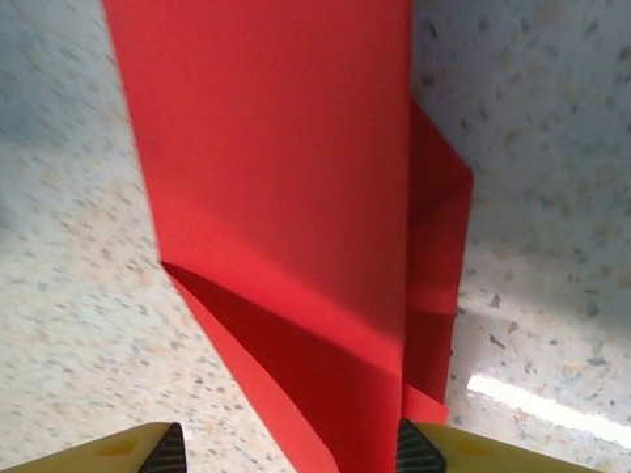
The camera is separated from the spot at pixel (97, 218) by 181 millimetres.
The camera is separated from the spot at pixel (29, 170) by 194 millimetres.
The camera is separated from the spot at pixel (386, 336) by 122 millimetres.
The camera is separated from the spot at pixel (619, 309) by 111 millimetres.
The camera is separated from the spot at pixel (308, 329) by 135 millimetres.
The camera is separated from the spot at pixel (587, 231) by 111 millimetres.
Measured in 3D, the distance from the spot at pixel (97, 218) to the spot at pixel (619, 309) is 161 millimetres.
